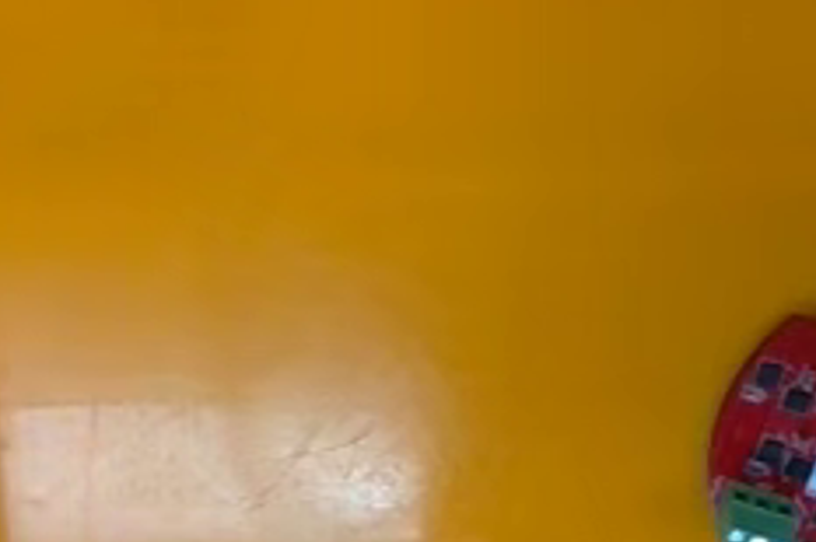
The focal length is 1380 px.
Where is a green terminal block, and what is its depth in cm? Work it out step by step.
Pixel: (744, 519)
Endpoints: (716, 522), (796, 522)
Apparent size = 796 − 716 = 80 px
True size ≈ 1.8 cm
Distance = focal length × true size ÷ apparent size = 1380 × 1.8 ÷ 80 = 31.1 cm
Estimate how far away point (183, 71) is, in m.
0.271
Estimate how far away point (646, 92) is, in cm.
27.5
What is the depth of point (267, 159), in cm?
27.8
